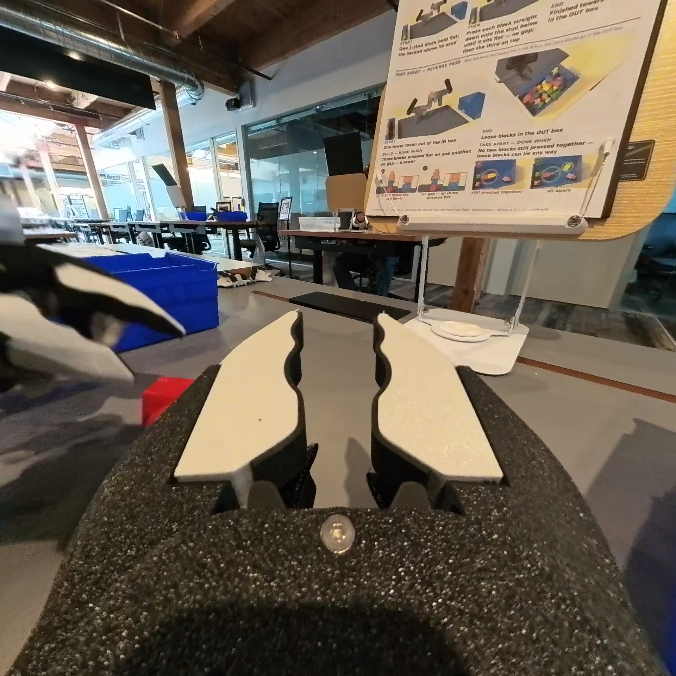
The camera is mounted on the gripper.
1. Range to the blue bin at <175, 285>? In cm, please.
39.1 cm.
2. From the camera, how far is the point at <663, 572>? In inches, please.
5.7 in.
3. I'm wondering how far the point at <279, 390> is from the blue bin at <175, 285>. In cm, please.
38.1 cm.
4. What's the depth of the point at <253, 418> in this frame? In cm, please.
7.4 cm.
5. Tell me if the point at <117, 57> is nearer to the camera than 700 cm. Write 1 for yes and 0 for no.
1
